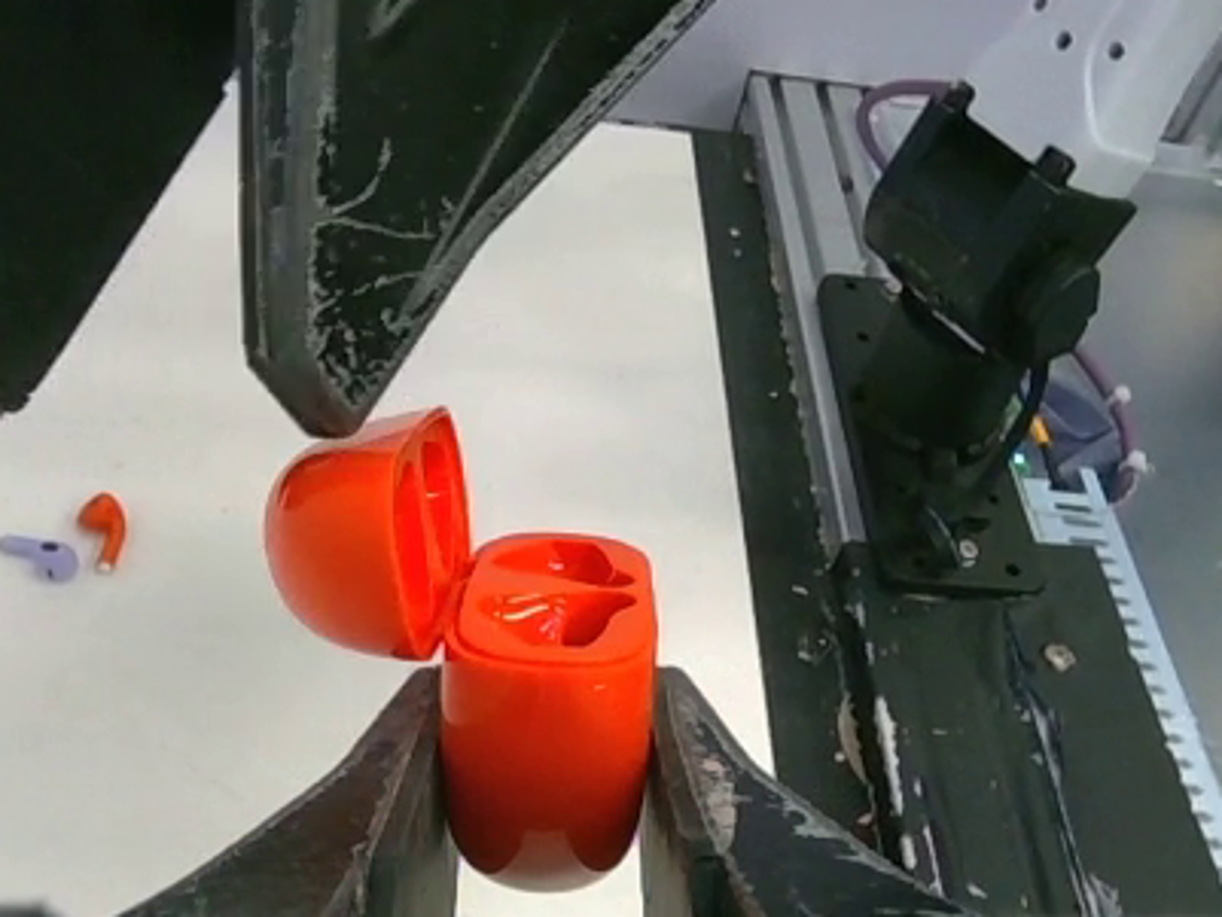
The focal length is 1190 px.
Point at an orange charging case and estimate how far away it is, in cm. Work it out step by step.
Position in the image: (537, 623)
Endpoints: (362, 431), (636, 823)
Size in the image = sqrt((636 - 362)^2 + (823 - 431)^2) = 478 px
Real size ≈ 4.6 cm
Distance = focal length * real size / size in the image = 1190 * 4.6 / 478 = 11.5 cm
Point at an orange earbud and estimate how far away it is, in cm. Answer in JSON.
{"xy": [99, 516], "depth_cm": 44.4}
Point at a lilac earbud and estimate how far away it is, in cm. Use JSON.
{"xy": [50, 555], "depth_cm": 42.5}
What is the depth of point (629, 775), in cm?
11.2
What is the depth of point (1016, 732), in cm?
44.2
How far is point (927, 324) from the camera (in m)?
0.485
